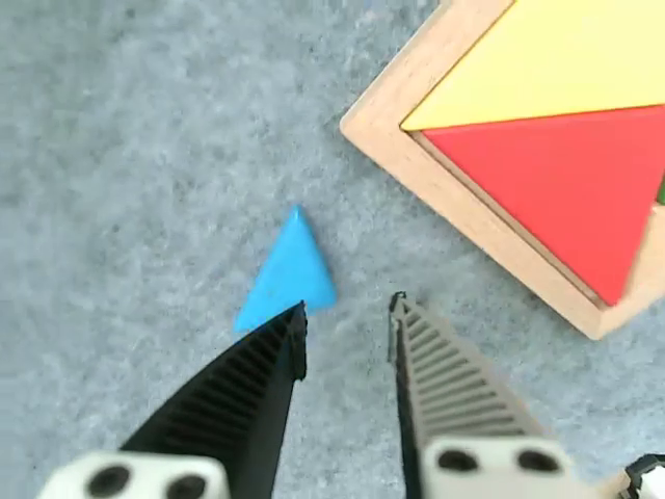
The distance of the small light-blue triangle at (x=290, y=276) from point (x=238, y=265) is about 1.6 centimetres.
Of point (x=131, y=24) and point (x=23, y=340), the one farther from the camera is point (x=23, y=340).
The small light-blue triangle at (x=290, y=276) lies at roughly 14.5 centimetres from the camera.
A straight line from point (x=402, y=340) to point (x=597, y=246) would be 7.6 centimetres long.
